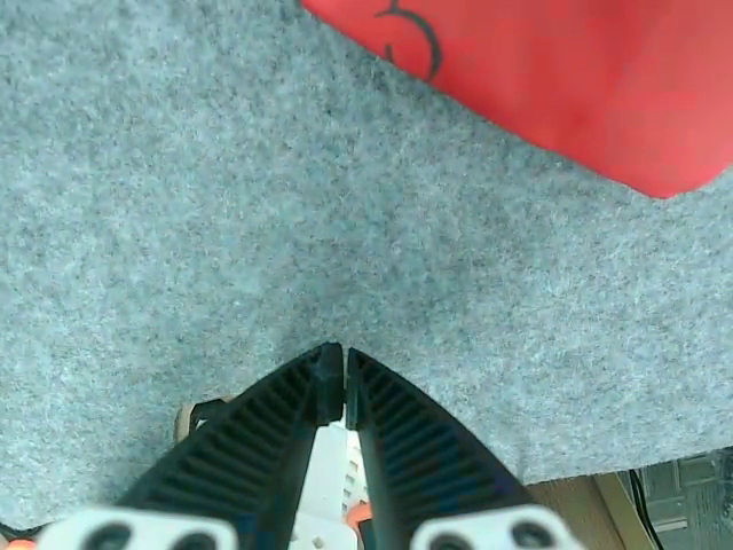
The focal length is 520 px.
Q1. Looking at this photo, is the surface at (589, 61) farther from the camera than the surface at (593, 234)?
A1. no

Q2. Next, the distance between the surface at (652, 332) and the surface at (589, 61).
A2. Close to 12.4 centimeters.

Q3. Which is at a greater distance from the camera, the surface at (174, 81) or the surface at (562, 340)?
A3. The more distant is the surface at (562, 340).

